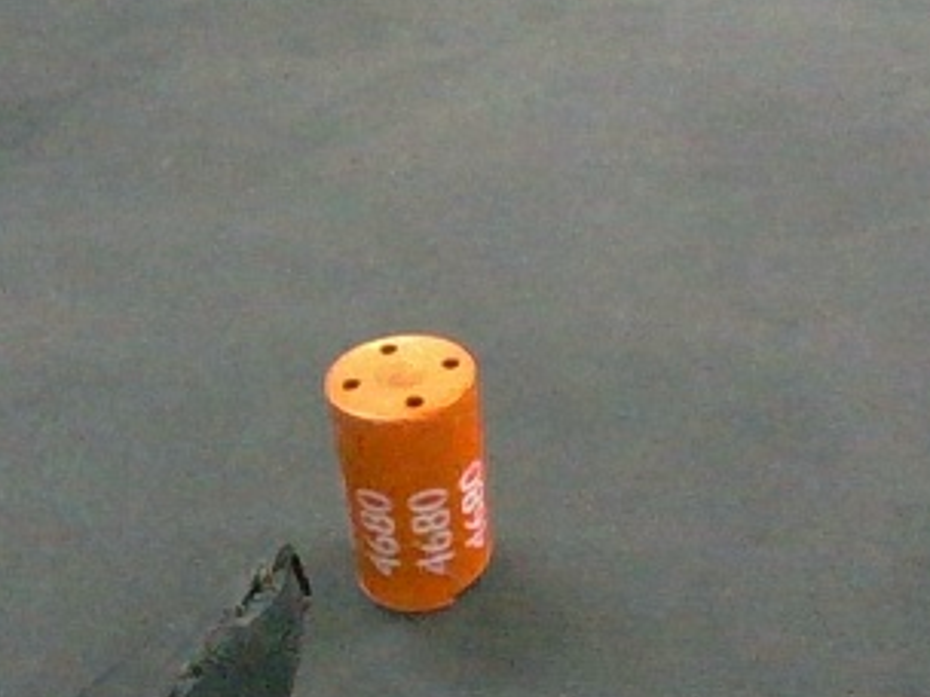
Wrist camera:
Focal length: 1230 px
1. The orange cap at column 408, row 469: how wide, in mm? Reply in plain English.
Width-wise, the orange cap at column 408, row 469 comes in at 43 mm.
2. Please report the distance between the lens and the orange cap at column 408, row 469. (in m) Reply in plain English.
The orange cap at column 408, row 469 sits 0.36 m from the camera.
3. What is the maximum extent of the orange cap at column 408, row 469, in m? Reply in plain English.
The length of the orange cap at column 408, row 469 is about 0.09 m.
